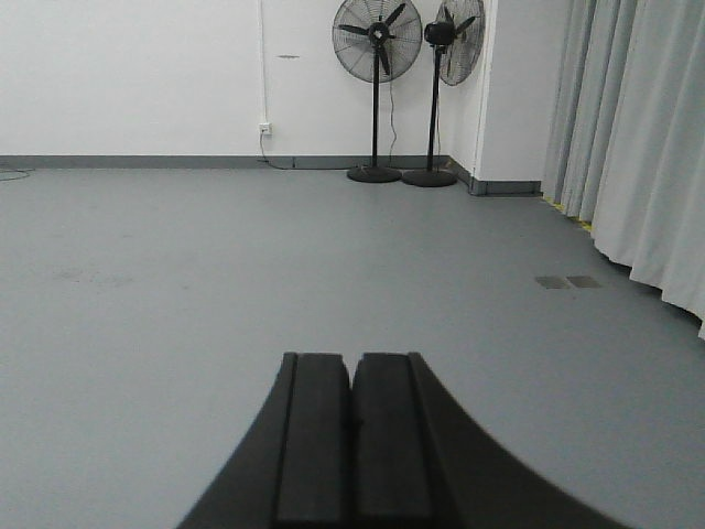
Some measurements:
**how far away is the white wall @ column 132, row 78 from the camera in this shot
A rough figure will do. Write numbers in words.**
Three hundred eighty-seven centimetres

**How far is the white wall @ column 132, row 78 from pixel column 64, row 308? A rough figure will do. Write numbers in words.**
Two hundred thirty-four centimetres

**Who's farther from the camera here, pixel column 253, row 218 or pixel column 64, row 308?**
Pixel column 253, row 218

**What depth does the camera see pixel column 646, row 317 at? A rough figure will do. Write numbers in words.**
Two hundred three centimetres

